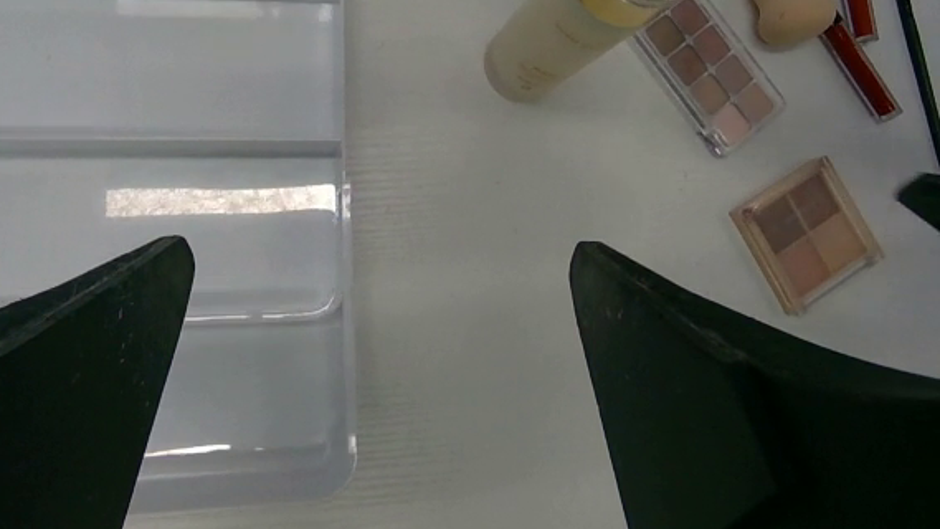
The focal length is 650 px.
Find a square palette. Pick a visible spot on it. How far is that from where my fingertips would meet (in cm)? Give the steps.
Where the fingertips would meet: at (380, 252), depth ~ 14.9 cm
Square palette: at (805, 233), depth ~ 35.9 cm
Forward = object depth - fingertip depth = 35.9 - 14.9 = 21.0 cm
Right of the fingertips ~ 23.0 cm
Down from the fingertips ~ 1.4 cm
Total distance = sqrt(forward**2 + right**2 + down**2) = sqrt(21.0**2 + 23.0**2 + 1.4**2) = 31.2 cm
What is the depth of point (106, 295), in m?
0.108
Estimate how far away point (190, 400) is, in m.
0.295
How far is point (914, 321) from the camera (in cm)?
36.8
